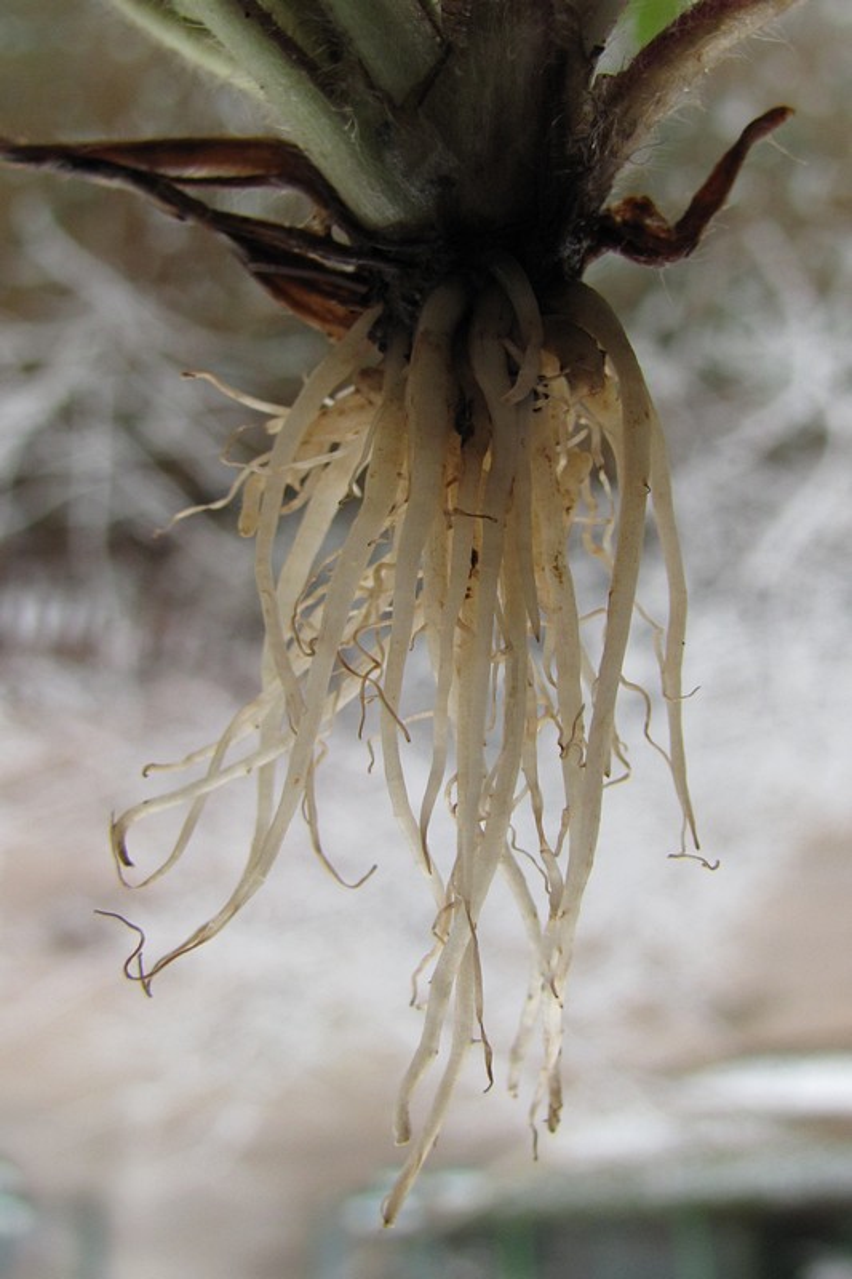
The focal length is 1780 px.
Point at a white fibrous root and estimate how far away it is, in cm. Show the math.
Pixel: (481, 609)
Edge pixels: (394, 1217), (497, 258)
Size in pixels = √((497 − 394)² + (1217 − 258)²) = 965 px
Real size ≈ 6.2 cm
Distance = focal length × real size ÷ size in pixels = 1780 × 6.2 ÷ 965 = 11.4 cm
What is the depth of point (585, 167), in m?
0.107
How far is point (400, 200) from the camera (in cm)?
10.6
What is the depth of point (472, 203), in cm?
10.7
